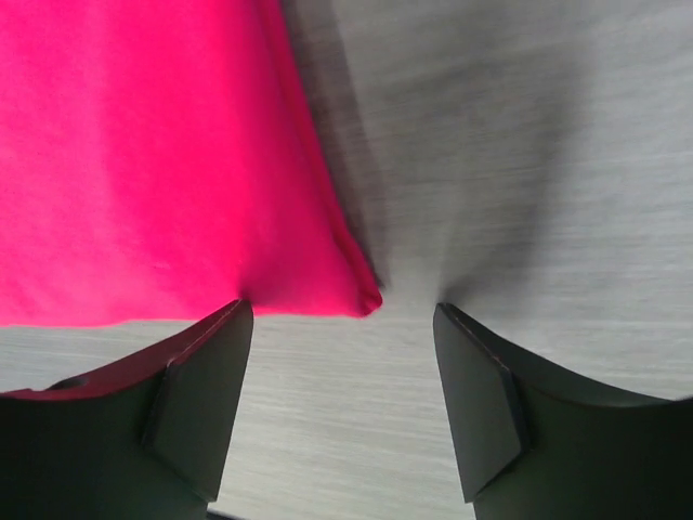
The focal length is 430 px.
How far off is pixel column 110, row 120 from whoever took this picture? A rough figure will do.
140 millimetres
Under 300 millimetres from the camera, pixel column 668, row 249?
Yep
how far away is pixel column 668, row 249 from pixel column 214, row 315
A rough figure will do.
129 millimetres
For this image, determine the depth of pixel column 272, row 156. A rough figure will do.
129 millimetres
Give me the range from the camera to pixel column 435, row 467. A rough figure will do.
202 millimetres
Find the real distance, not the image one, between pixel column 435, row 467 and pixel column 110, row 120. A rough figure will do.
199 millimetres
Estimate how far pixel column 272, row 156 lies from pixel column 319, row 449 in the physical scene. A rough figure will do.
166 millimetres
